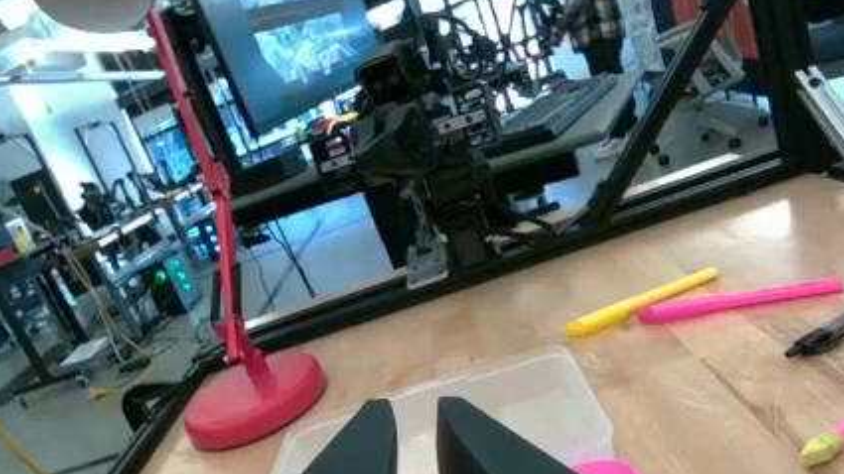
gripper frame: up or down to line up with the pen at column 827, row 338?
The gripper should go down.
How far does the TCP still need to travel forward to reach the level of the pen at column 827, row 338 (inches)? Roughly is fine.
About 11 in, forward only.
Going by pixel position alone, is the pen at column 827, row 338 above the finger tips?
Yes.
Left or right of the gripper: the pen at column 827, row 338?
Right, judging by the image.
